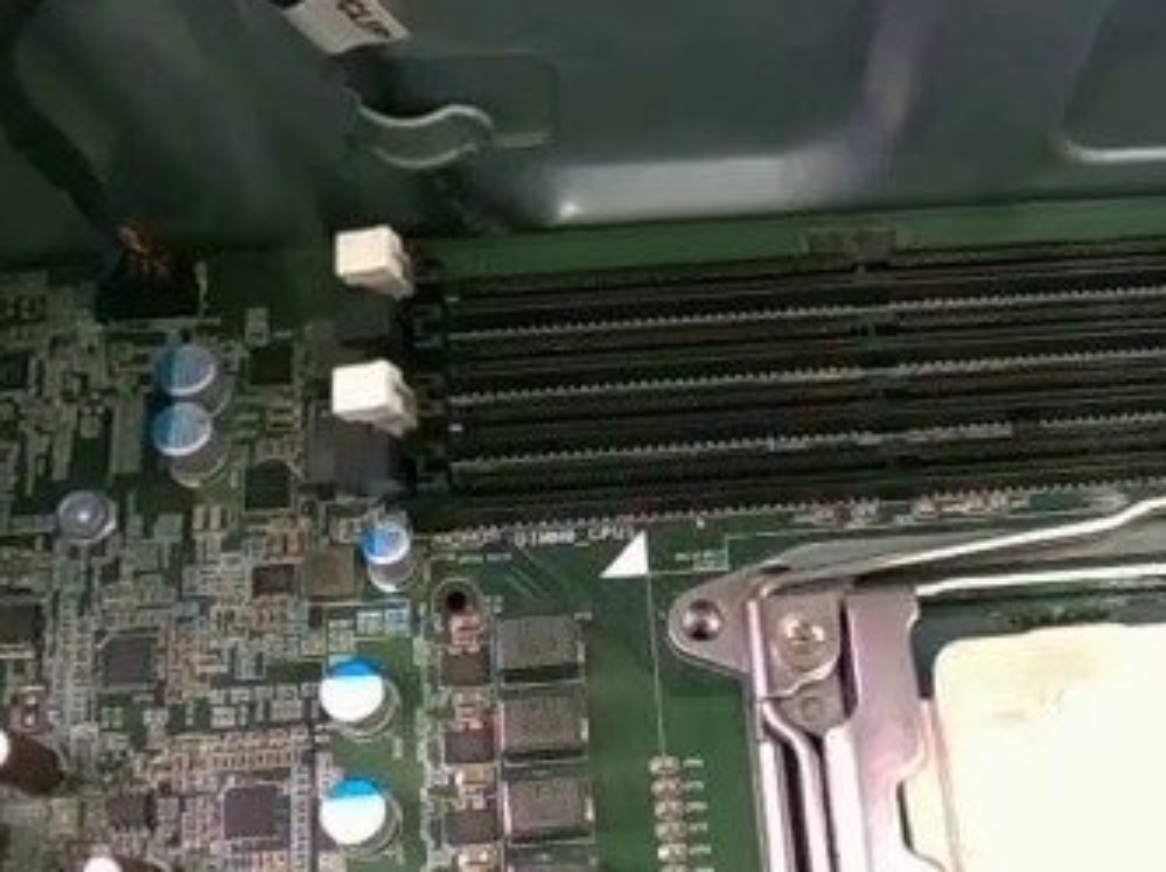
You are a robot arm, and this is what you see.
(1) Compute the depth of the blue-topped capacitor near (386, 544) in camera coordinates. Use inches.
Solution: It's about 7.2 inches away.
